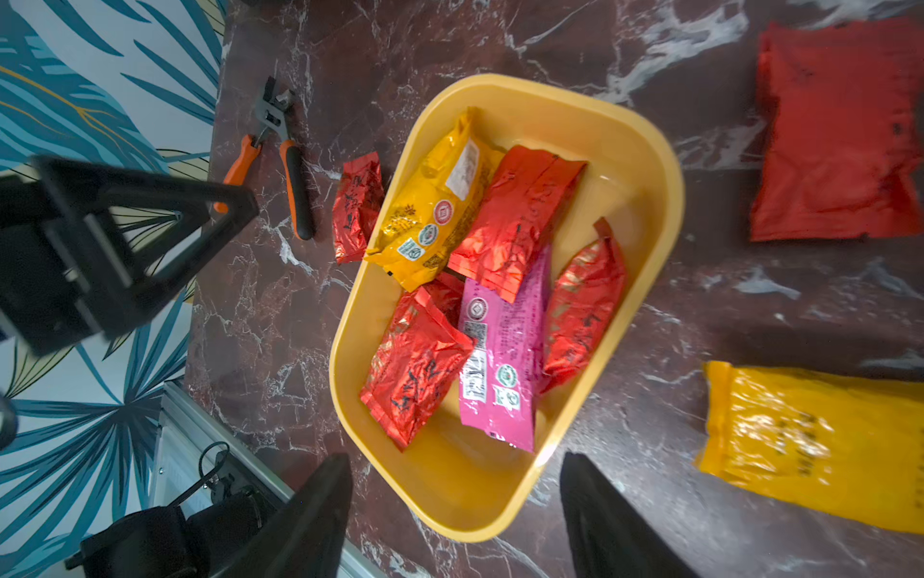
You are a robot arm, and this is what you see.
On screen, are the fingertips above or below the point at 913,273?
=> below
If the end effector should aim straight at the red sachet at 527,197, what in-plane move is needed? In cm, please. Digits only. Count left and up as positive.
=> [-4.5, +4.1]
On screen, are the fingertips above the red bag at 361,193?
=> no
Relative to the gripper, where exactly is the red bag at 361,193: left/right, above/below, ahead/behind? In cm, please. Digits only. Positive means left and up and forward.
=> [+8.3, +2.7, +22.2]
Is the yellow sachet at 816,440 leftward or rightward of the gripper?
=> right
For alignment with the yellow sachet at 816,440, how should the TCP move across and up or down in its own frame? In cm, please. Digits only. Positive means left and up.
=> [-15.6, -3.1]
